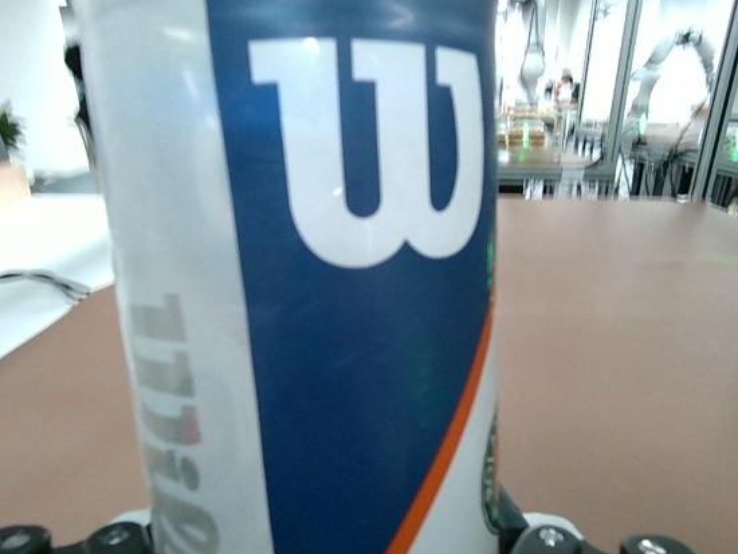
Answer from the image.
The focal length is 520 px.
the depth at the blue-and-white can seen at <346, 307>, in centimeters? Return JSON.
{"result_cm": 7.3}

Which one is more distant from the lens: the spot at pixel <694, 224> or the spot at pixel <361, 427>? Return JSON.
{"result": "spot at pixel <694, 224>"}

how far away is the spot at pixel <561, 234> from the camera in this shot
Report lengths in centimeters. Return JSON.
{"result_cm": 102.2}

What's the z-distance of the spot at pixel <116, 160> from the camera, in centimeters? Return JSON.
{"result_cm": 7.8}

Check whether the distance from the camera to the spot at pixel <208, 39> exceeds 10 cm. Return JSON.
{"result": false}

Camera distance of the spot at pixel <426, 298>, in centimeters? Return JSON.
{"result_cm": 7.6}

